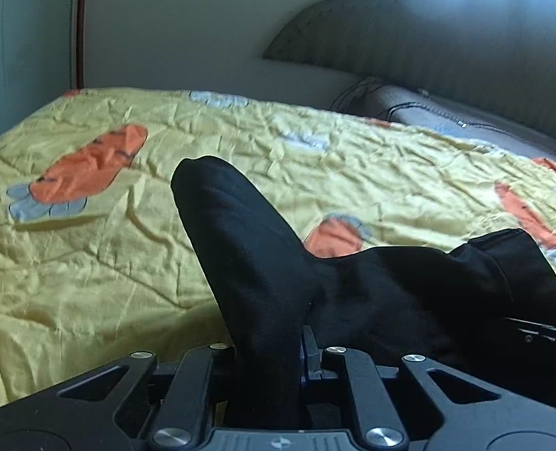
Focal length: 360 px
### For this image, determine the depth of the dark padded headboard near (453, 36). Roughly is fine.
115 centimeters.

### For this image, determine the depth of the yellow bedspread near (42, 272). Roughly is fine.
22 centimeters.

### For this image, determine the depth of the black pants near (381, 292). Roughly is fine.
20 centimeters.

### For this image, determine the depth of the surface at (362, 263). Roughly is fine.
23 centimeters.

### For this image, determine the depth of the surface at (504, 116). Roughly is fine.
133 centimeters.

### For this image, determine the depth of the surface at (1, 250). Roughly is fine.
22 centimeters.

